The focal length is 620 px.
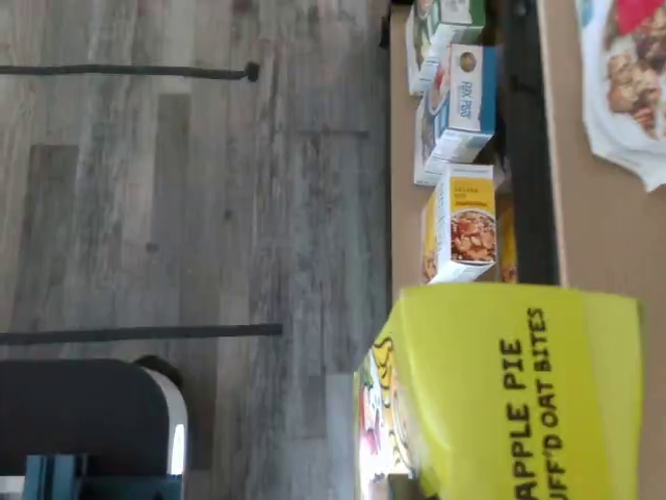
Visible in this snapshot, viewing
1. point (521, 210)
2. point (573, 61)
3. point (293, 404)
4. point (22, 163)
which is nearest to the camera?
point (573, 61)

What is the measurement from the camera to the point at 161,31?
1150mm

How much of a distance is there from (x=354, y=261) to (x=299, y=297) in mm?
110

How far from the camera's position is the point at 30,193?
105.6 cm

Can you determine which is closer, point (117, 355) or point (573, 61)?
point (573, 61)

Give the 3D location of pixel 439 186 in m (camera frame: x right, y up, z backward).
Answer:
(0.134, 0.102, -0.858)

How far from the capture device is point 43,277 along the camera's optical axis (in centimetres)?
101.9

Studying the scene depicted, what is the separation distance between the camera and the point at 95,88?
3.653 ft

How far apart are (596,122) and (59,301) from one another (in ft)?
3.00

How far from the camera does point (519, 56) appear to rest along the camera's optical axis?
37.8 cm

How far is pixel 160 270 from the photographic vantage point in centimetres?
103.2

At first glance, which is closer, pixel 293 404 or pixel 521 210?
pixel 521 210

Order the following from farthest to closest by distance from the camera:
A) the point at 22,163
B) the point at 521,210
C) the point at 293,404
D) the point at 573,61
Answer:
the point at 22,163
the point at 293,404
the point at 521,210
the point at 573,61

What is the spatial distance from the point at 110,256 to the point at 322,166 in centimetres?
38.4

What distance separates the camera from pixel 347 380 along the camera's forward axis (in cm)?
100.0

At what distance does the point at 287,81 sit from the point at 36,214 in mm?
483

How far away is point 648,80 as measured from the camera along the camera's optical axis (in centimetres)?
27.8

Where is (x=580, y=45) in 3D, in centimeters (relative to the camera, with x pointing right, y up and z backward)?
(12.8, 11.6, -33.9)

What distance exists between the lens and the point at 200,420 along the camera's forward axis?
97.4cm

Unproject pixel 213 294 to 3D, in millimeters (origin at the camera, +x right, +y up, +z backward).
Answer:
(-209, -54, -1026)

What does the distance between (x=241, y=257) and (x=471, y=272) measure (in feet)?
1.34

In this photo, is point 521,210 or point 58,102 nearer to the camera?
point 521,210

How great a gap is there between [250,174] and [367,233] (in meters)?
0.23
